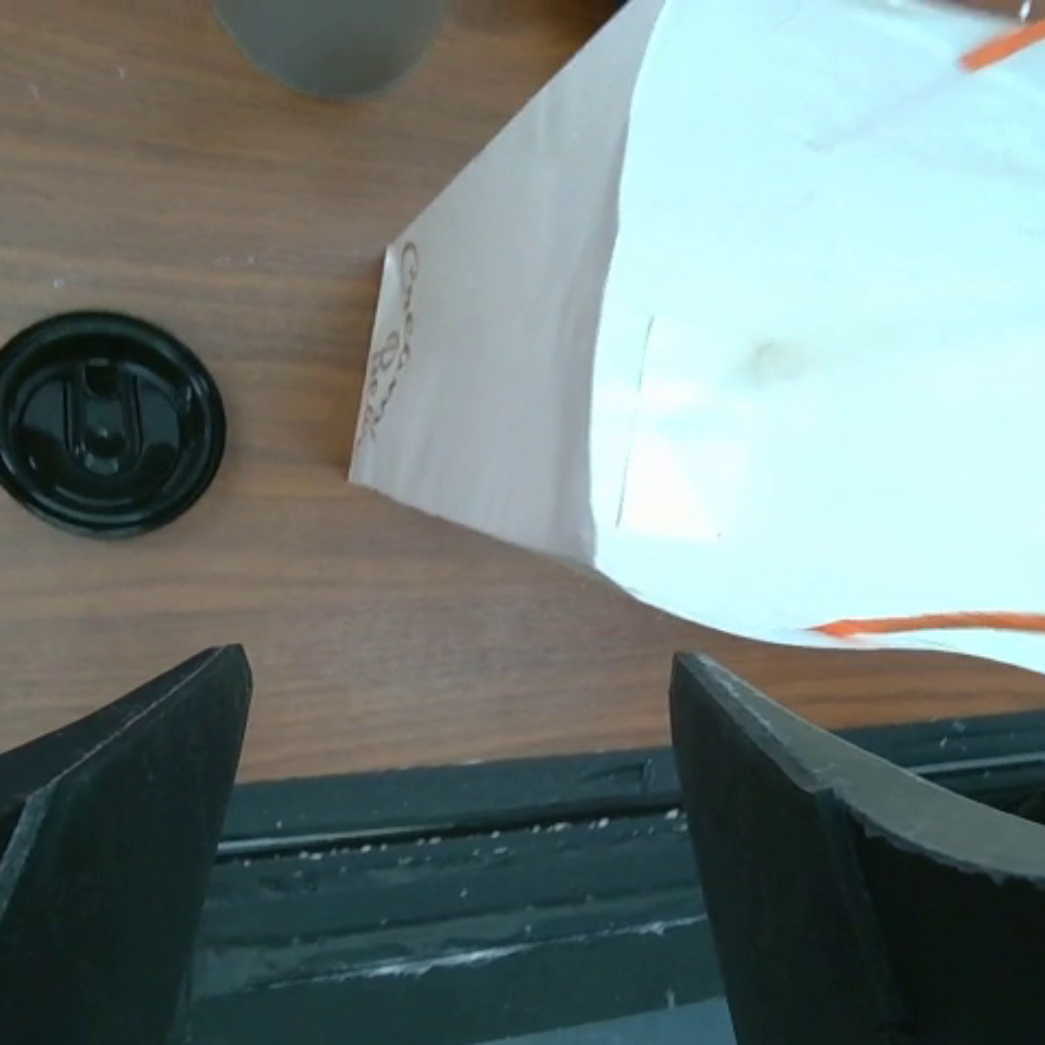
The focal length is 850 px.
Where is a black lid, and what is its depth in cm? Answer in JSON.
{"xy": [99, 413], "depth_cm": 34.2}
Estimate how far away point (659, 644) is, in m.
0.458
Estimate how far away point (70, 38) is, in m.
0.348
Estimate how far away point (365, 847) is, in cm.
41.3
